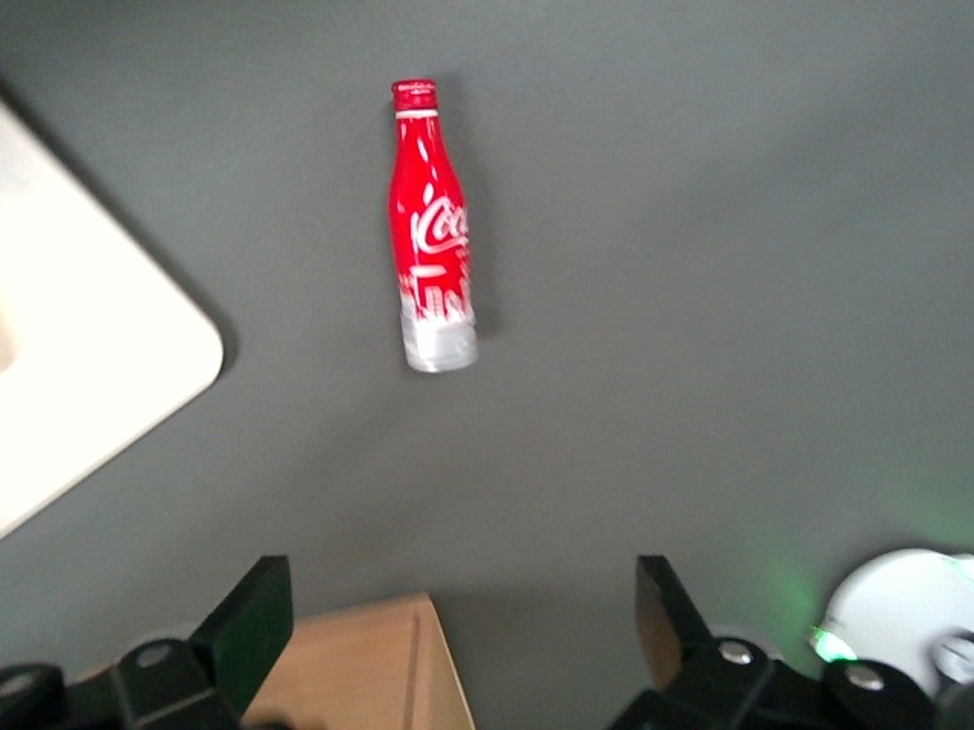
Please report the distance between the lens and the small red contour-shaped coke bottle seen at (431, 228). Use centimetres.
37.0 cm
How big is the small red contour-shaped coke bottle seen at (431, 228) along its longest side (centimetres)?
18.7 cm
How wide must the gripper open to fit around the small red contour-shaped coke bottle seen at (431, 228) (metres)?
0.051 m
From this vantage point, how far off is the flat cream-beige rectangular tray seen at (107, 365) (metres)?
0.430 m
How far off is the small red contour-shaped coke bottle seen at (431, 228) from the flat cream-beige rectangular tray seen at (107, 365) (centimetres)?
26.8 cm
